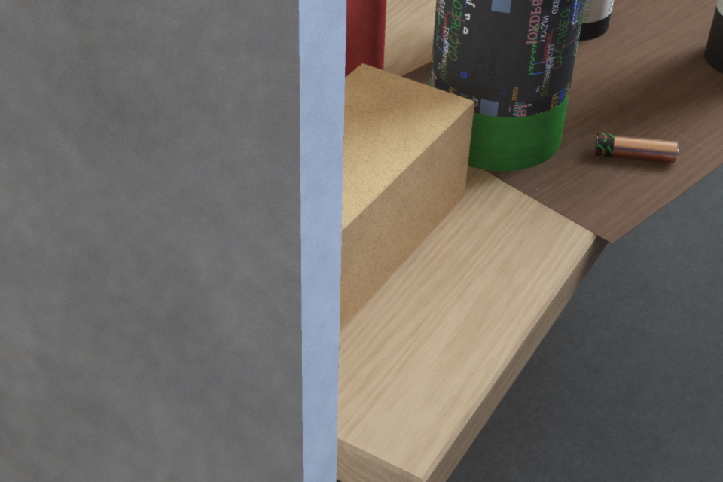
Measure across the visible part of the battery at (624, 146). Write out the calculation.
True size ~ 5.2 cm
Endpoints: (595, 143), (678, 152)
Size in pixels = sqrt((678 - 595)**2 + (152 - 143)**2) = 83 px
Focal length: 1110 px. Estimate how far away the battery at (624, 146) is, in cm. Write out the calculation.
Depth = focal length * true size / size in pixels = 1110 * 5.2 / 83 = 69.5 cm
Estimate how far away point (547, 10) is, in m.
0.63
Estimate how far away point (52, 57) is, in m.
0.29
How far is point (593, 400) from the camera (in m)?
1.56
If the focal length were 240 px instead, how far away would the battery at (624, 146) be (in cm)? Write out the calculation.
Depth = focal length * true size / size in pixels = 240 * 5.2 / 83 = 15.0 cm
